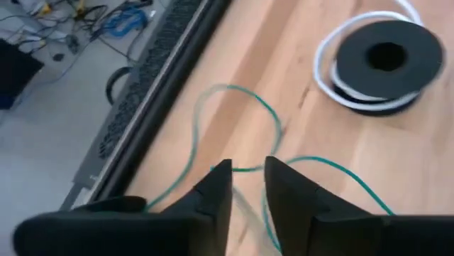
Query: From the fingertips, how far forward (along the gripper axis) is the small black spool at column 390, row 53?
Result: about 84 millimetres
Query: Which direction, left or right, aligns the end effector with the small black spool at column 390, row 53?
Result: right
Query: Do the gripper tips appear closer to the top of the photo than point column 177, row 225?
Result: yes
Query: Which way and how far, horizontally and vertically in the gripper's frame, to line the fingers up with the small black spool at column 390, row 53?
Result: 111 millimetres right and 51 millimetres up
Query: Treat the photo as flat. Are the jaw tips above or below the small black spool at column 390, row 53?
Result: below
